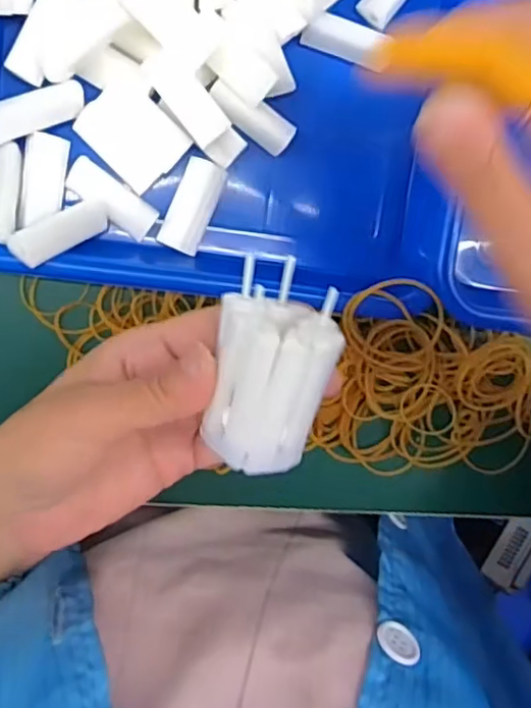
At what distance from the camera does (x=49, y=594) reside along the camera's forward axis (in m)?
0.262

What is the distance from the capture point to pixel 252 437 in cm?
22.9

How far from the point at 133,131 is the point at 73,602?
0.695 feet

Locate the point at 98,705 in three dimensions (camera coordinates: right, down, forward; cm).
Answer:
(-5.7, 12.0, 22.2)

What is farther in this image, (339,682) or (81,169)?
(81,169)

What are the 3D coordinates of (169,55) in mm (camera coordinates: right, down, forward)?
(-42, -132, 279)

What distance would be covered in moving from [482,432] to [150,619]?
0.213 m

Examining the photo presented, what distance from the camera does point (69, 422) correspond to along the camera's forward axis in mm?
238

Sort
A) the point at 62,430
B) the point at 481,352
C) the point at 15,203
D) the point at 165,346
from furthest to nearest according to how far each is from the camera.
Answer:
the point at 481,352
the point at 15,203
the point at 165,346
the point at 62,430

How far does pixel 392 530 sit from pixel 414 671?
0.120 m

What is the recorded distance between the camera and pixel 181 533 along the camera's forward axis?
33.7 cm

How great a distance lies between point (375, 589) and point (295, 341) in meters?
0.163

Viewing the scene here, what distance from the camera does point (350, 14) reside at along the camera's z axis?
32.0 cm

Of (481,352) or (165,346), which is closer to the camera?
(165,346)

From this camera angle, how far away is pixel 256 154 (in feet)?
1.058

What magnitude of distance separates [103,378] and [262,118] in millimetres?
148

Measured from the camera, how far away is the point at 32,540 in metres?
0.259

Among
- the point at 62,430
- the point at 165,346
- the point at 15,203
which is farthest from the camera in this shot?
the point at 15,203

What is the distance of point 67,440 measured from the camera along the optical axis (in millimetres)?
236

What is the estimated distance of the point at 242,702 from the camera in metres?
0.249

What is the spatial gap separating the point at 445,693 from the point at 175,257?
230mm

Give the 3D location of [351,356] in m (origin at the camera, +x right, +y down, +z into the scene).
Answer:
(0.044, 0.001, 0.335)

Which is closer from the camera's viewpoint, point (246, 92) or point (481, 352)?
point (246, 92)
